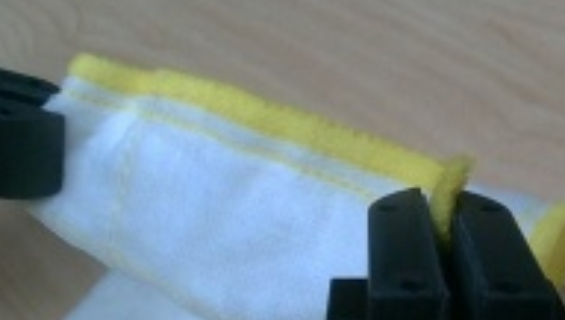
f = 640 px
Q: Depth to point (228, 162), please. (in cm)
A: Close to 15.2 centimeters.
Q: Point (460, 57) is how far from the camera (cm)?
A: It's about 25.7 centimeters away.
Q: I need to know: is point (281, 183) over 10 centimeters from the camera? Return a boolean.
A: true
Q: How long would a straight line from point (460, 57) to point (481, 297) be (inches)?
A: I'd say 7.9 inches.
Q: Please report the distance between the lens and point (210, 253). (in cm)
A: Maybe 15.3 centimeters.
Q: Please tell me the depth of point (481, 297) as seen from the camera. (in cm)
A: 7.2 centimeters or so.
